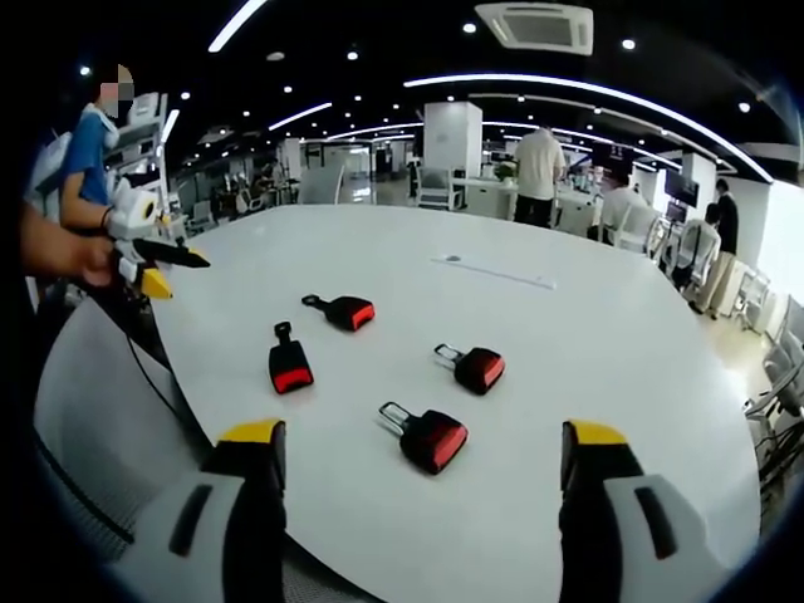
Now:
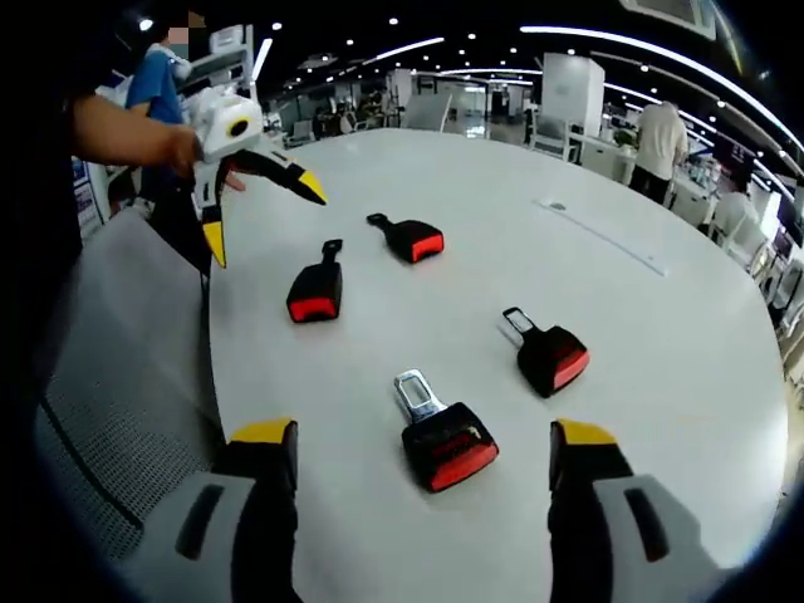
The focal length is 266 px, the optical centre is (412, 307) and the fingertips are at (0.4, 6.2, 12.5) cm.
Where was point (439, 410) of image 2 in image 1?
[418, 418]
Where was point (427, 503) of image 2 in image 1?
[432, 480]
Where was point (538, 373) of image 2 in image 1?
[473, 382]
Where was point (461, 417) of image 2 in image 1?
[436, 418]
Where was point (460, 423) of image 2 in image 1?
[435, 420]
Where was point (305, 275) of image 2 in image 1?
[274, 355]
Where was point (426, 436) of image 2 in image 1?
[417, 434]
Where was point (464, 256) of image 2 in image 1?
[391, 320]
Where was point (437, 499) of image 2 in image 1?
[438, 476]
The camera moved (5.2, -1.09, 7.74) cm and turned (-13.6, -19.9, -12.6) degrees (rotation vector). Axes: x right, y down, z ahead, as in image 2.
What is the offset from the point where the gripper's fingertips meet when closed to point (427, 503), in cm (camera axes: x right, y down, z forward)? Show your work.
Match in image 1: (432, 480)
Lens distortion: too large to triangulate
Estimated depth ≈ 13.2 cm
Right of the camera ≈ 0.9 cm
Down from the camera ≈ 12.1 cm
Offset = (right, down, depth) - fingertips = (0.9, 12.1, 13.2) - (0.4, 6.2, 12.5) = (0.5, 5.9, 0.7) cm
Between the fingers? no
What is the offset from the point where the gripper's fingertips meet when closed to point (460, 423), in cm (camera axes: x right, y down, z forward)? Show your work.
Match in image 1: (435, 420)
Lens distortion: small
With the camera's turn undone = (435, 420) rotated by (13.6, 19.9, 12.6) degrees = (510, 369)
Parallax in y = 369 - 423 = -54 px
Pixels from centre = 369 - 307 = 62 px
Depth = (focal length · move down - pixels from centre · move ahead) / parallax = (266 · (-1.09) - 62 · 7.74) / (-54) = (-289.94 - 479.88) / (-54) = -769.82 / (-54) = 14.3 cm
Right of the camera ≈ 2.8 cm
Down from the camera ≈ 6.8 cm
Offset = (right, down, depth) - fingertips = (2.8, 6.8, 14.3) - (0.4, 6.2, 12.5) = (2.4, 0.6, 1.8) cm
Between the fingers? no
